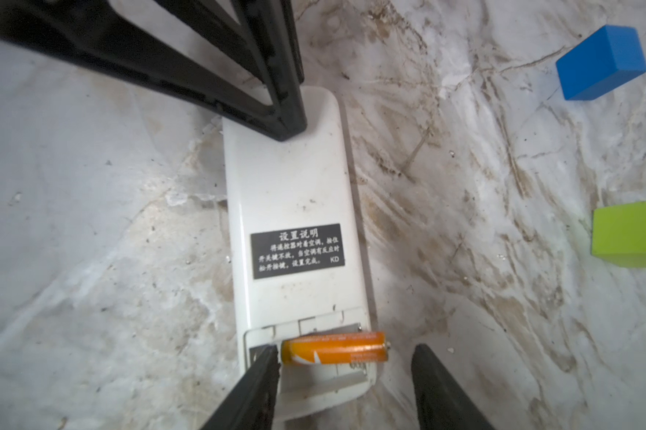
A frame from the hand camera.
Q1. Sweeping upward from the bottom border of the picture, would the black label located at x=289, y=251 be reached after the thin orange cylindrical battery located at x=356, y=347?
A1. yes

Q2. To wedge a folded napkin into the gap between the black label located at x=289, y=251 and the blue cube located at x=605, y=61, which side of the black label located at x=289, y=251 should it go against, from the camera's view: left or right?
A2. right

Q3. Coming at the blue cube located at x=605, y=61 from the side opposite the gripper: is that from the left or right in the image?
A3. right

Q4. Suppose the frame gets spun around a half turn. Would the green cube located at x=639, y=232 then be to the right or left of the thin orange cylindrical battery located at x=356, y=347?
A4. left

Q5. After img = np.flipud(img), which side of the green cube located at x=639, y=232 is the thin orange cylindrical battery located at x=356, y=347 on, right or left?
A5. left

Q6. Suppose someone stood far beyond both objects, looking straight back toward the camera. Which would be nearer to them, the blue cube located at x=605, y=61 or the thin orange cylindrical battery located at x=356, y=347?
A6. the blue cube

